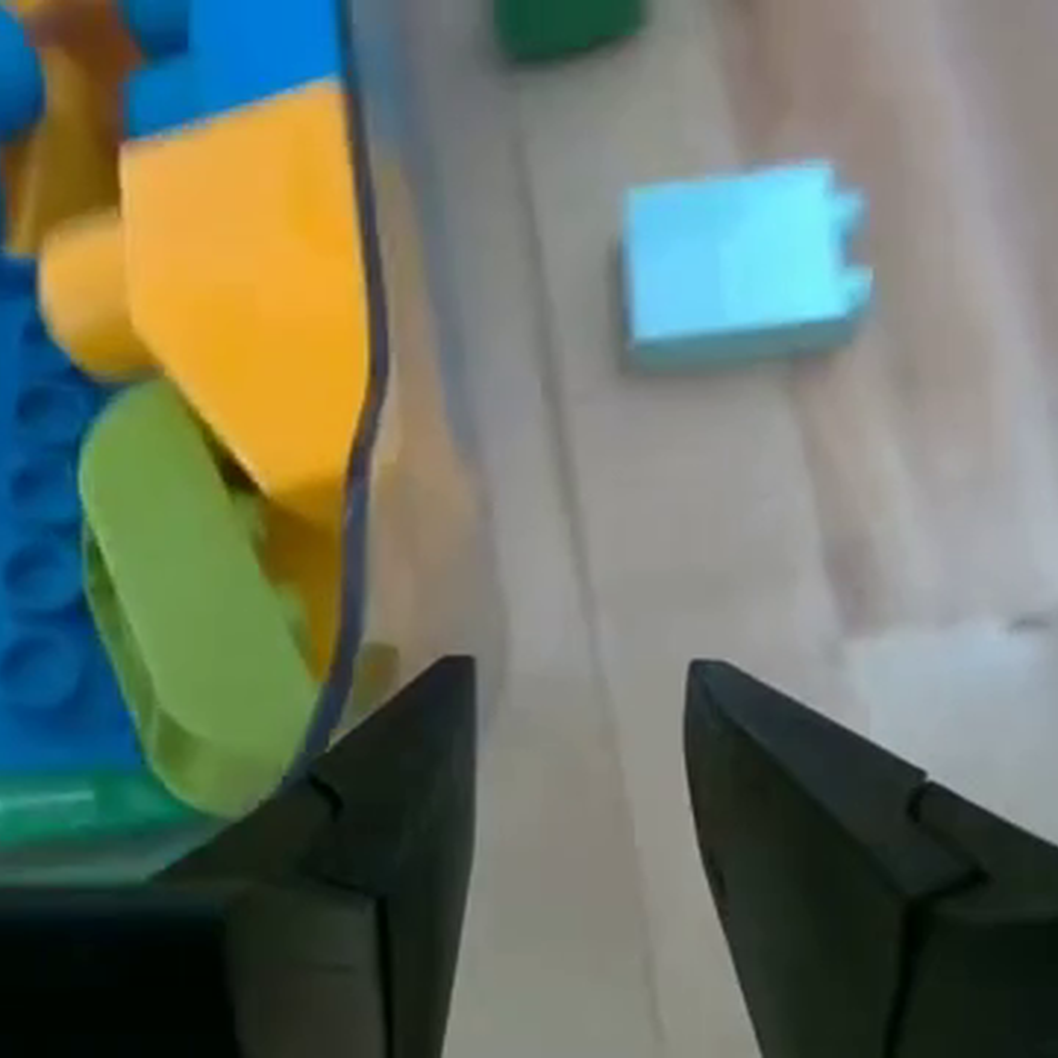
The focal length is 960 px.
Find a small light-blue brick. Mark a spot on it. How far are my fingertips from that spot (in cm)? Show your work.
Where the fingertips would meet: pixel (587, 699), depth ≈ 10.9 cm
Small light-blue brick: pixel (745, 289), depth ≈ 17.8 cm
Forward = object depth − fingertip depth = 17.8 − 10.9 = 6.9 cm
Right of the fingertips ≈ 3.6 cm
Down from the fingertips ≈ -6.5 cm
Total distance = √(forward² + right² + down²) = √(6.9² + 3.6² + (-6.5)²) = 10.1 cm
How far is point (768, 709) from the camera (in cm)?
9.0
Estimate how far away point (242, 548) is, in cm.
13.4
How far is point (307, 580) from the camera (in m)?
0.14
